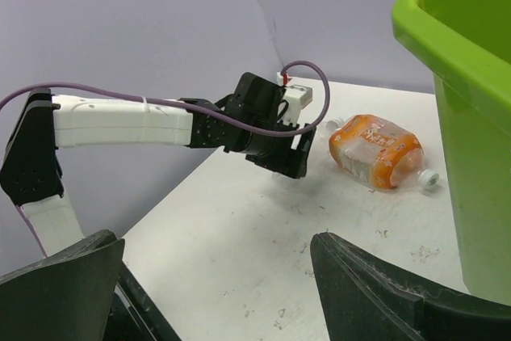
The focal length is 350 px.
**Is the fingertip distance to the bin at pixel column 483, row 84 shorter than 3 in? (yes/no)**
No.

